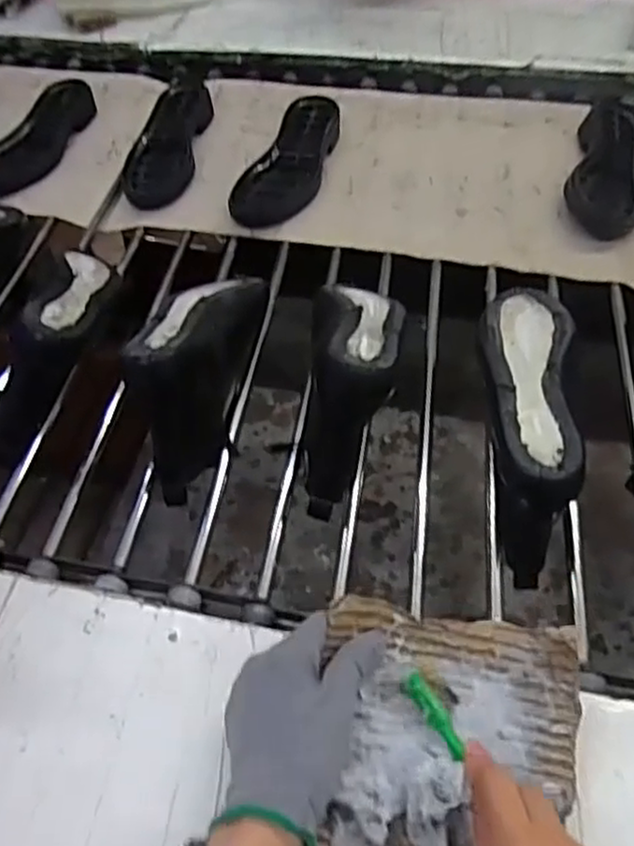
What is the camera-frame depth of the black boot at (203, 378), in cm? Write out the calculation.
Opposite edges: (234, 278), (172, 506)
True size parallel to the image plane ≈ 20.6 cm
Apparent size = √((234 - 172)² + (506 - 278)²) = 236 px
Focal length ≈ 710 px
Distance = focal length · true size / apparent size = 710 · 20.6 / 236 = 62.0 cm
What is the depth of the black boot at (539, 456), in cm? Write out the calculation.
Opposite edges: (509, 289), (536, 588)
True size parallel to the image plane ≈ 25.8 cm
Apparent size = √((536 - 509)² + (588 - 289)²) = 300 px
Distance = focal length · true size / apparent size = 710 · 25.8 / 300 = 61.1 cm
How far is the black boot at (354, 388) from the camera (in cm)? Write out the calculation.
Opposite edges: (361, 289), (326, 520)
True size parallel to the image plane ≈ 19.7 cm
Apparent size = √((361 - 326)² + (520 - 289)²) = 234 px
Distance = focal length · true size / apparent size = 710 · 19.7 / 234 = 59.8 cm
